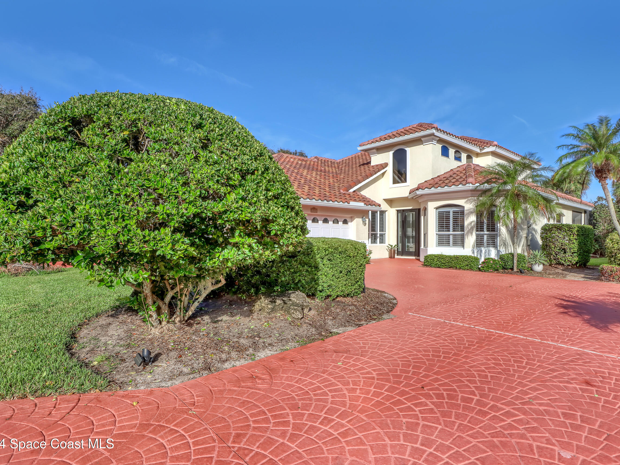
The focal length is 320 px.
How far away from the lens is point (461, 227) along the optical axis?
597 inches

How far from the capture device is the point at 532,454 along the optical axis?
2565 millimetres

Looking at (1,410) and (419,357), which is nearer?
(1,410)

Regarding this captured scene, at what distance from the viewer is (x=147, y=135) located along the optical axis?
4.21 metres

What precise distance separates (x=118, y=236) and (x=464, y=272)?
13165mm

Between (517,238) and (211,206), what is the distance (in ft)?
50.2

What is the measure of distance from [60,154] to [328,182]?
14.7 metres

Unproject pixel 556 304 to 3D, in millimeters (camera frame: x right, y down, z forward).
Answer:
(5911, 1719, 7689)

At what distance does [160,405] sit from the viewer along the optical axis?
333 cm

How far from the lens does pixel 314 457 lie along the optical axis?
255cm

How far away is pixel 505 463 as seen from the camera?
247 cm

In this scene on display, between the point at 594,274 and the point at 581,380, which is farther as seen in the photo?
the point at 594,274

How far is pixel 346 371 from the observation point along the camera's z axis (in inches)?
160

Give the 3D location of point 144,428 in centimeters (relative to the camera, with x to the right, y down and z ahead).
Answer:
(-148, 176, 294)

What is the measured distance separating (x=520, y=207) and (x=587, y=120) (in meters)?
7.60

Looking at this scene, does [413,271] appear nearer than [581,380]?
No

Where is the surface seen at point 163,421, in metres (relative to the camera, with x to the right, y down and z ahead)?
(-1.36, 1.76, 3.04)

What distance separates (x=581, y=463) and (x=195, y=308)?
17.3 feet

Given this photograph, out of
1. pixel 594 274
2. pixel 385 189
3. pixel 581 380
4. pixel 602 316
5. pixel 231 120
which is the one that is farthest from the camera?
pixel 385 189

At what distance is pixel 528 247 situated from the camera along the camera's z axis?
15607mm

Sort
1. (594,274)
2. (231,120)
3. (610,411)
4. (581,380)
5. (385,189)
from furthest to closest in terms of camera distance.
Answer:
(385,189), (594,274), (231,120), (581,380), (610,411)

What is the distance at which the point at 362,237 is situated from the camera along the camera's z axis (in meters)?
16.7

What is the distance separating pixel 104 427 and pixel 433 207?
1551cm
